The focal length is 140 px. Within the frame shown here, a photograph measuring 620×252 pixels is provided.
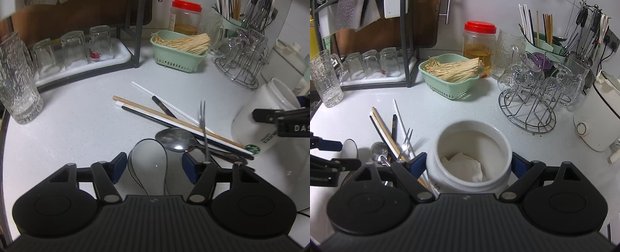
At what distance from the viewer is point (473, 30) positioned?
327mm

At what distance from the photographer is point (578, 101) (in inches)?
16.99

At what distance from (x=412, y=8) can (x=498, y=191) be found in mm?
411

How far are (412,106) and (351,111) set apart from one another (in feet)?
0.566

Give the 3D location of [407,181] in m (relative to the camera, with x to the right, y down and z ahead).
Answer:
(-0.032, 0.032, 0.066)

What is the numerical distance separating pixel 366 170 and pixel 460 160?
0.089 m

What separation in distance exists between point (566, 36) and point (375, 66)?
64.5cm

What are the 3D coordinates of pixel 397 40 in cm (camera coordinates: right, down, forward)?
(-20.1, -22.5, 33.0)

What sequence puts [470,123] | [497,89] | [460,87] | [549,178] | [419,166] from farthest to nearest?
[497,89], [460,87], [470,123], [419,166], [549,178]

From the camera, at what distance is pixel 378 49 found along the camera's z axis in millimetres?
333

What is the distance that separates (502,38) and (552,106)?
0.790ft

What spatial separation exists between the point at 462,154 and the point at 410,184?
84mm

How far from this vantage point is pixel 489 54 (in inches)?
14.80

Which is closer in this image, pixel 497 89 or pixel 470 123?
pixel 470 123

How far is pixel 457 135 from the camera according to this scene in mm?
131

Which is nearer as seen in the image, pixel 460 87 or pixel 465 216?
pixel 465 216

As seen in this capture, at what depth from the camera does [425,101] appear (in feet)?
1.075

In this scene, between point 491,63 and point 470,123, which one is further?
point 491,63

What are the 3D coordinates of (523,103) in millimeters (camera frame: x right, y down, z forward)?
(149, -44, 356)

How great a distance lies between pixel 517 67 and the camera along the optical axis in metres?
0.303

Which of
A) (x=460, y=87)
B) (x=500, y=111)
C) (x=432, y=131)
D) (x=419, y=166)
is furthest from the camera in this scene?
(x=500, y=111)

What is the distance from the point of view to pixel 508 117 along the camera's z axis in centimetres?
32.4

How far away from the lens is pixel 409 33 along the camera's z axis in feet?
1.017
